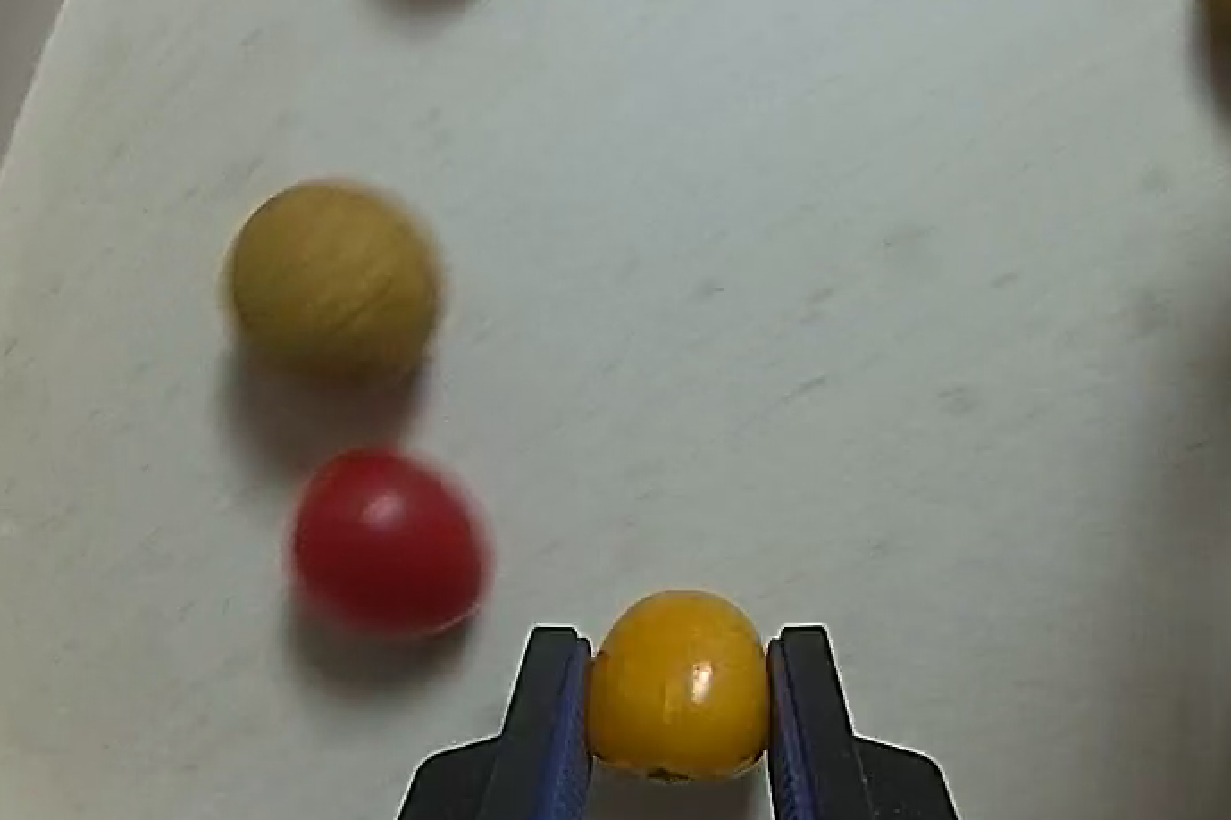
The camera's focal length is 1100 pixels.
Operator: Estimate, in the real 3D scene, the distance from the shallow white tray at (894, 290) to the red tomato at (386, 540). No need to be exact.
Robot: 8 cm
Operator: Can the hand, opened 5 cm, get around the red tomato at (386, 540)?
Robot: yes
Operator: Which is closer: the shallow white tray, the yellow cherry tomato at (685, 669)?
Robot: the yellow cherry tomato
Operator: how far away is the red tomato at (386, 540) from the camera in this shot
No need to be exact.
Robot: 12 cm
